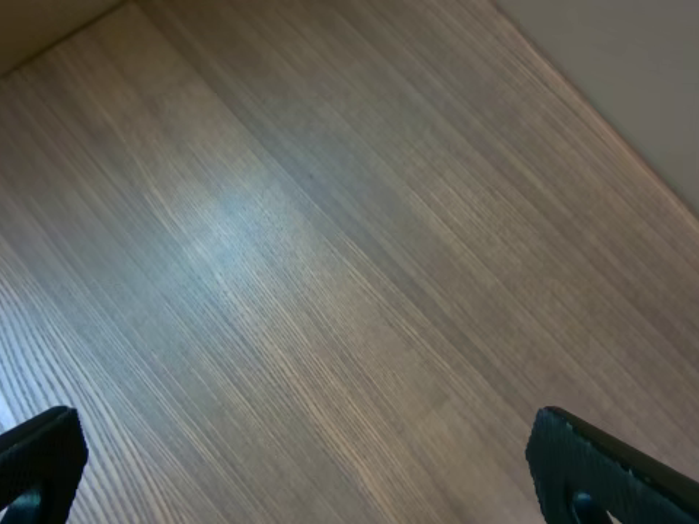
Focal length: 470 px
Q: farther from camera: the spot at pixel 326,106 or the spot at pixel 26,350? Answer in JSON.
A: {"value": "spot at pixel 326,106"}
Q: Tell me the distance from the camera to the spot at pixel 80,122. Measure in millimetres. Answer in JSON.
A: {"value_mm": 412}
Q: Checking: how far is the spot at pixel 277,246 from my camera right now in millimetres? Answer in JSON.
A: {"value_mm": 406}
